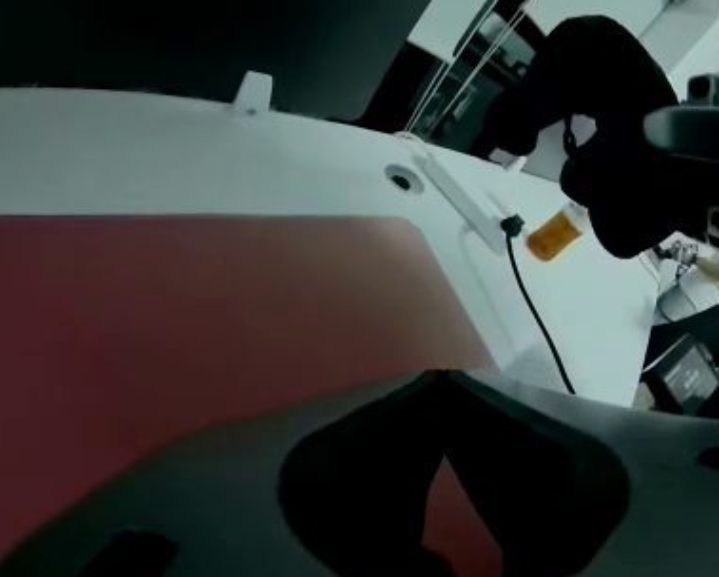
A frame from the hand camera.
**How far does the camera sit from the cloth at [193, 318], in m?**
0.192

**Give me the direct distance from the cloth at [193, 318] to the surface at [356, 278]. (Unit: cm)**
13.2

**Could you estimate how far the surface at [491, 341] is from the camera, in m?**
0.274

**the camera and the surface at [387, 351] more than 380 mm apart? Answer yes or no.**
No

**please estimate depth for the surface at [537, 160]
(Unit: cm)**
64.7

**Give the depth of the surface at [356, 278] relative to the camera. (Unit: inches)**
10.3

